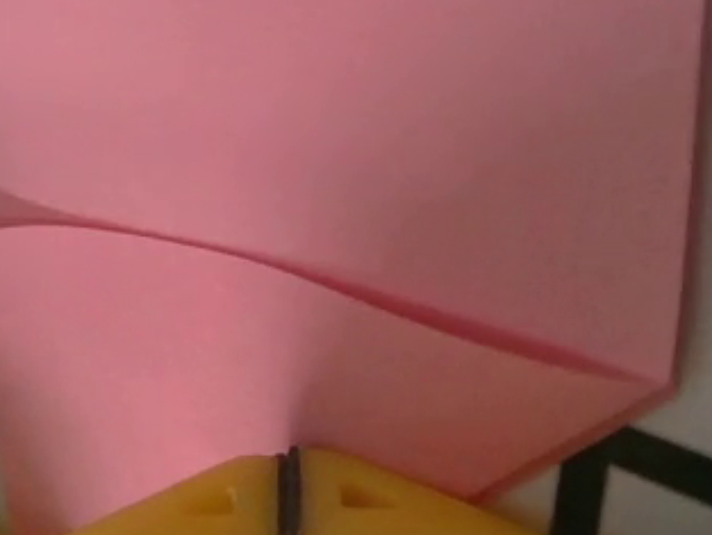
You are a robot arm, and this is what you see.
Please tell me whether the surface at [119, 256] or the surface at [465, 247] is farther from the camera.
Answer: The surface at [119, 256].
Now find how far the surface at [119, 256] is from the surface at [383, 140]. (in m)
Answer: Approx. 0.041 meters.
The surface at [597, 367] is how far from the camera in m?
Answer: Approx. 0.073 meters.
